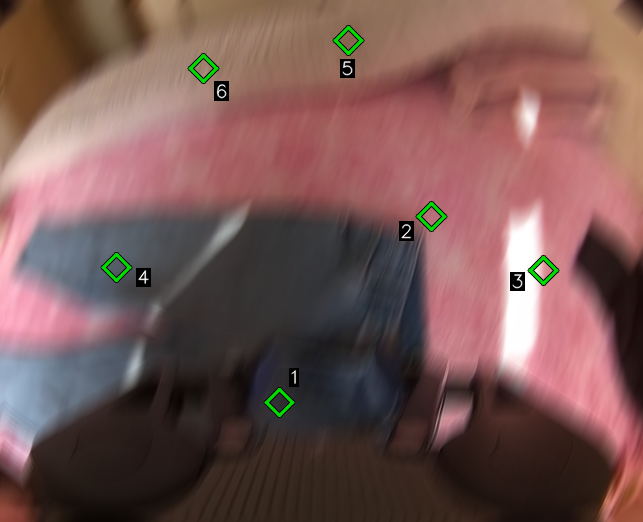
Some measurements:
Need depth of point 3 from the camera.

Estimated at 33.7cm.

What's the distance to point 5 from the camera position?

That's 49.7cm.

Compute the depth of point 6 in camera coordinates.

51.1cm from the camera.

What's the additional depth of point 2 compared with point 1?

Just about 11.6cm.

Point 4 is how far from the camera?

It's about 41.0cm away.

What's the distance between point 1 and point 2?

They're about 31.1cm apart.

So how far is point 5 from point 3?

They're about 58.8cm apart.

